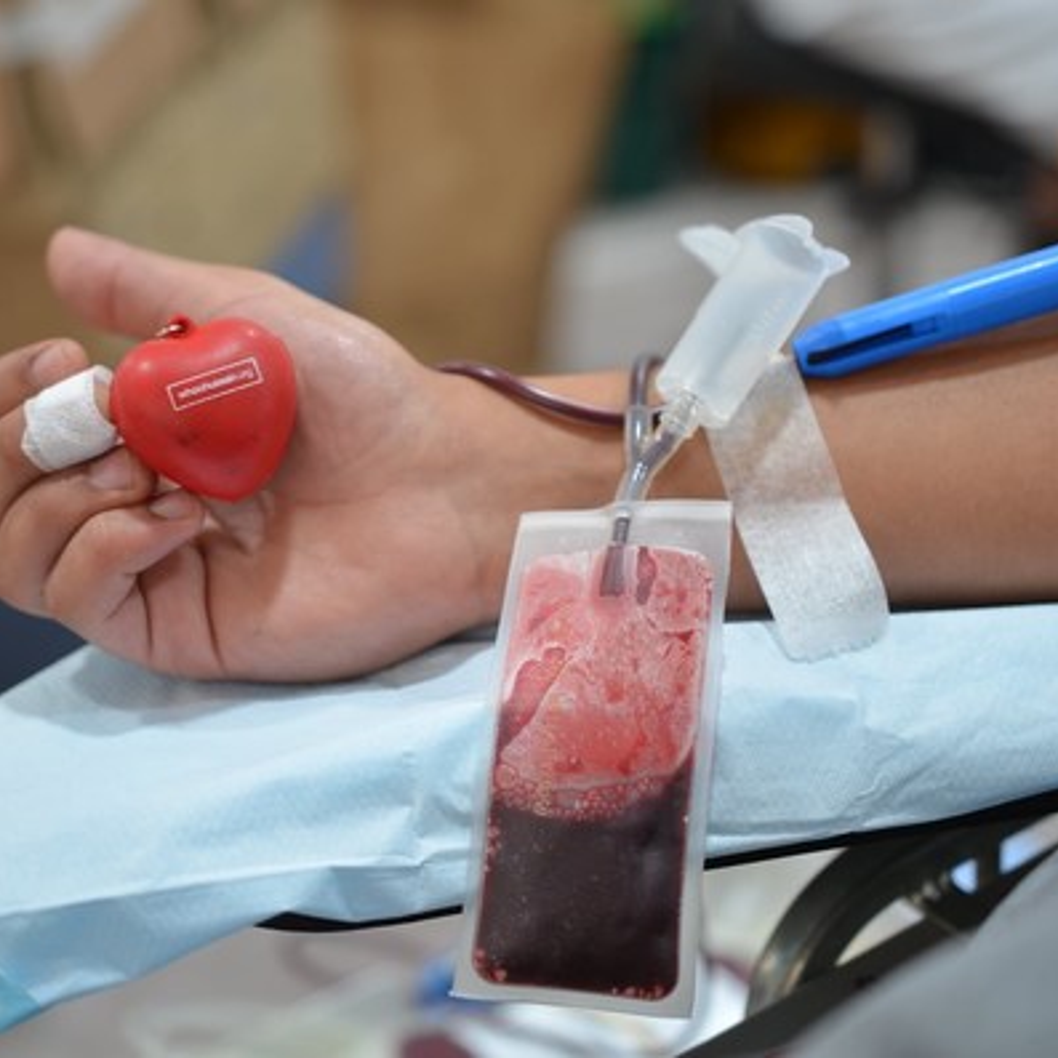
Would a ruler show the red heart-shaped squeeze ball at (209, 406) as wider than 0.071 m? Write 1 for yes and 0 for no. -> 0
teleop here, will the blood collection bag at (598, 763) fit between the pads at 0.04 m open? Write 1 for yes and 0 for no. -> 0
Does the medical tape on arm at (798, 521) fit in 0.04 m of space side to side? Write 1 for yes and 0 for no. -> 1
